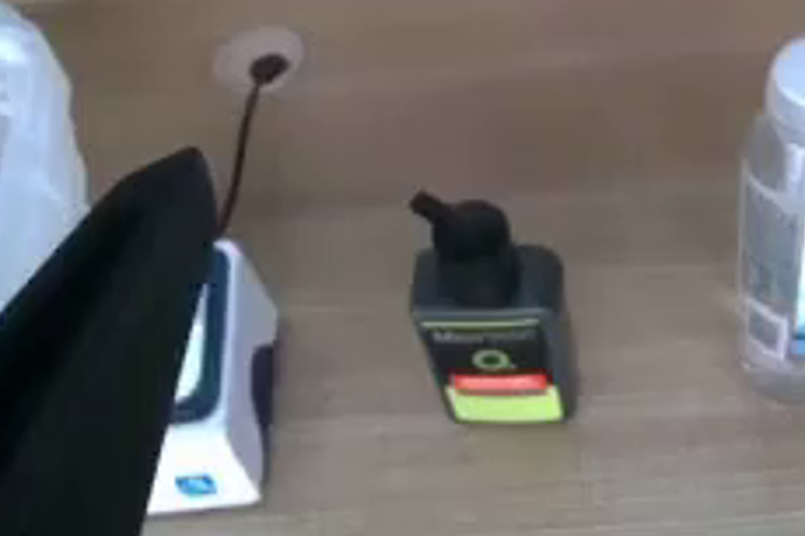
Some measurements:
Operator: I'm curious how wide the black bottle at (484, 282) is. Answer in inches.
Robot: 2.5 inches
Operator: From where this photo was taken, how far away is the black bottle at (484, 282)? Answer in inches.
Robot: 18.2 inches
